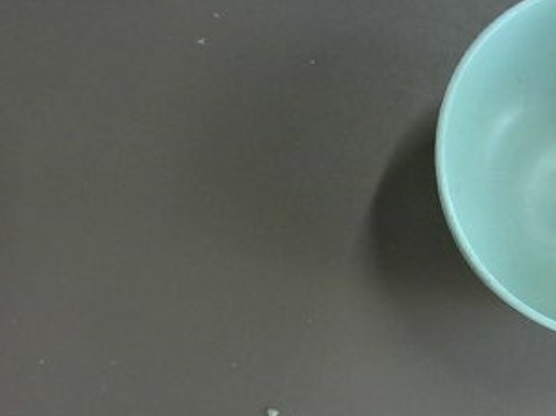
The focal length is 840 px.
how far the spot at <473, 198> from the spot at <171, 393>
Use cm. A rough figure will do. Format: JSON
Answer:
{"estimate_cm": 14}
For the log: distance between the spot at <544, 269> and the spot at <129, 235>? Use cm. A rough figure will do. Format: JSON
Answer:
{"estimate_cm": 17}
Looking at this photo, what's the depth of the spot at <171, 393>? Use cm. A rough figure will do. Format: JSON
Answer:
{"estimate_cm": 34}
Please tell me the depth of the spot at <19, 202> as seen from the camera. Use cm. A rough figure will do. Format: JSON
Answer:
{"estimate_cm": 35}
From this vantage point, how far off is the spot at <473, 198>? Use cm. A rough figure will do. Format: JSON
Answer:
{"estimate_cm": 32}
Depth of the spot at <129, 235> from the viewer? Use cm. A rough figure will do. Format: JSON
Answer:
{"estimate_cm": 35}
